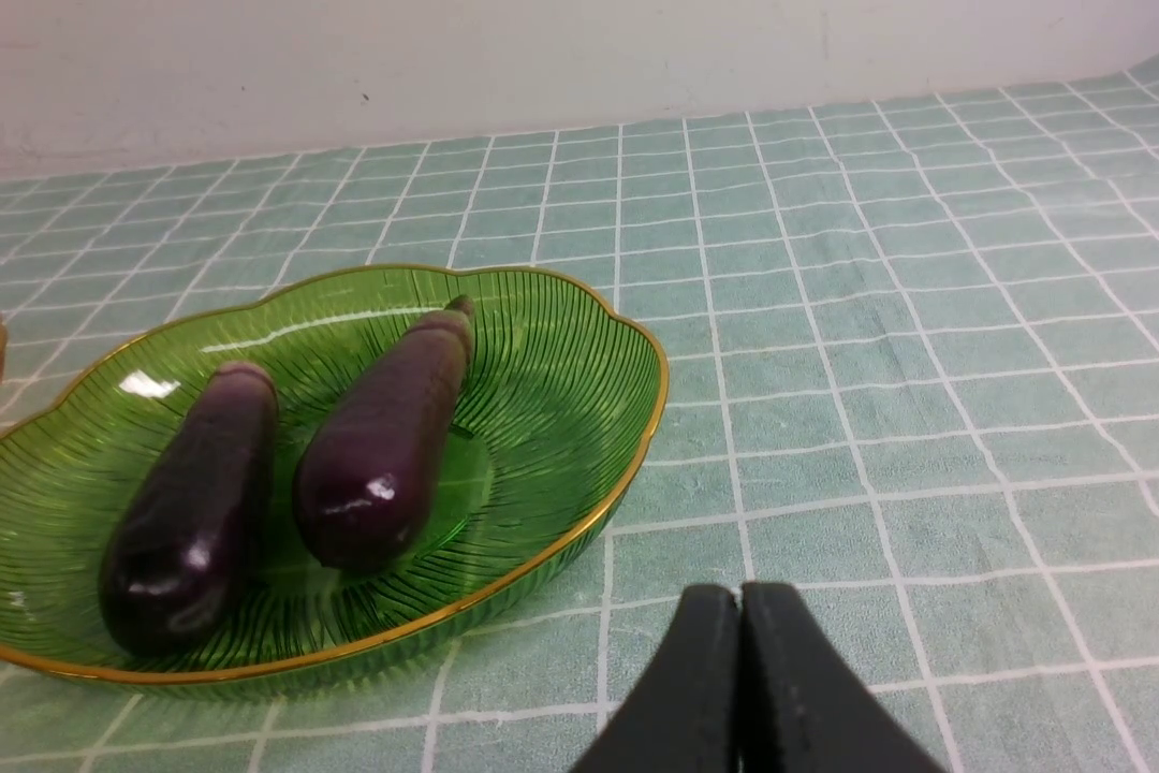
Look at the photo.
the glossy purple-black eggplant @ (184, 540) grasp width (metres) ... 0.045
the glossy purple-black eggplant @ (184, 540) ↔ the green plate @ (565, 393) distance (metres) ... 0.159
closer: the glossy purple-black eggplant @ (184, 540) or the green plate ... glossy purple-black eggplant
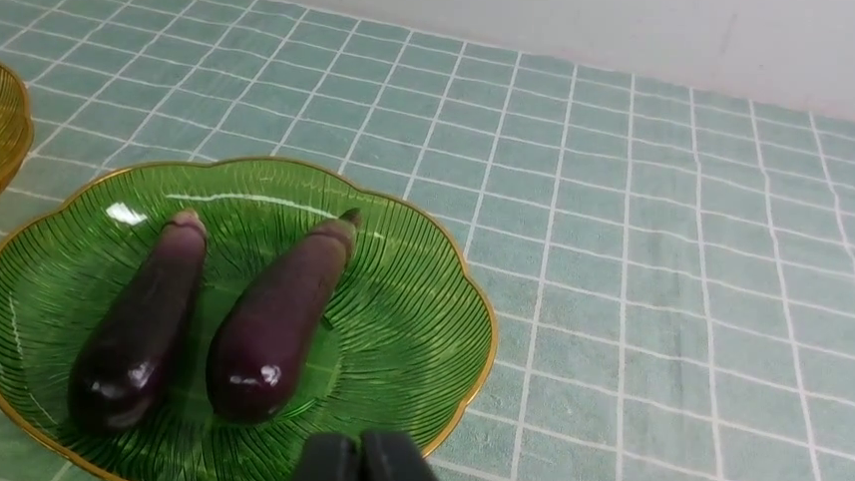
the green plate @ (405, 339) ↔ the glossy purple-black eggplant @ (122, 371) distance (metres) ... 0.157
closer: the glossy purple-black eggplant @ (122, 371) or the green plate ... glossy purple-black eggplant
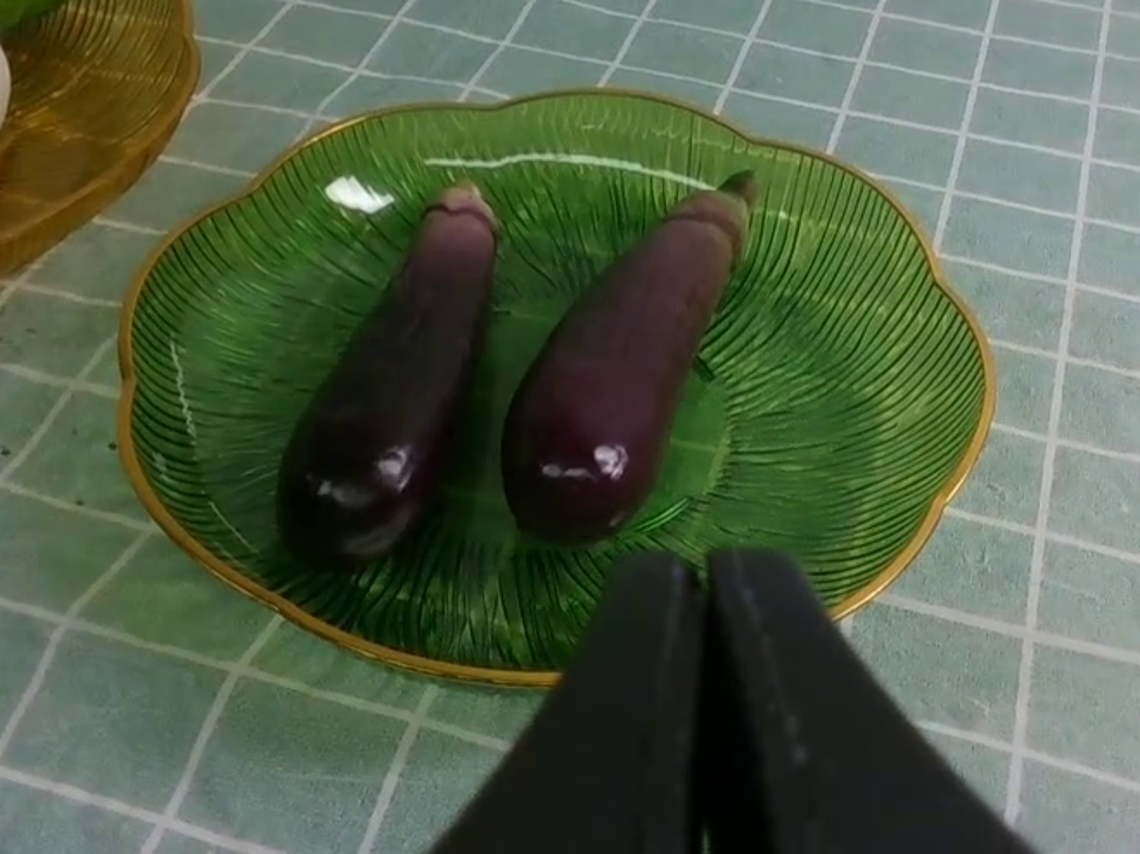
the glossy purple-black eggplant @ (377, 427) ↔ the green plate @ (838, 401) distance (metres) ... 0.151
closer: the glossy purple-black eggplant @ (377, 427) or the green plate ... glossy purple-black eggplant
